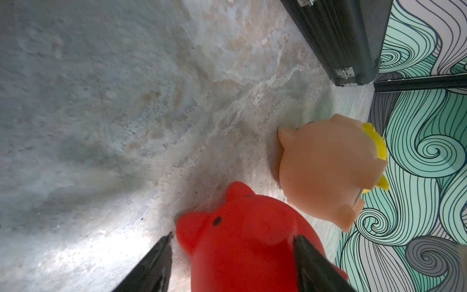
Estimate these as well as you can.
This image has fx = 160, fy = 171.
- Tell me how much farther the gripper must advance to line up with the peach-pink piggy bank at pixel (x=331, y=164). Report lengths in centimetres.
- That'd be 7.9 centimetres.
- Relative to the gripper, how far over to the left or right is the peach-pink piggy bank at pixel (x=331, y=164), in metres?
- 0.103 metres right or so.
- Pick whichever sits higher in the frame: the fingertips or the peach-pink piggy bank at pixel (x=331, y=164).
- In the frame, the peach-pink piggy bank at pixel (x=331, y=164) appears higher than the fingertips.
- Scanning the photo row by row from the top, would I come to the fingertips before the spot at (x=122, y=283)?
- Yes.
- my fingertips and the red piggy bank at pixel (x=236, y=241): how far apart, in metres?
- Roughly 0.003 metres.
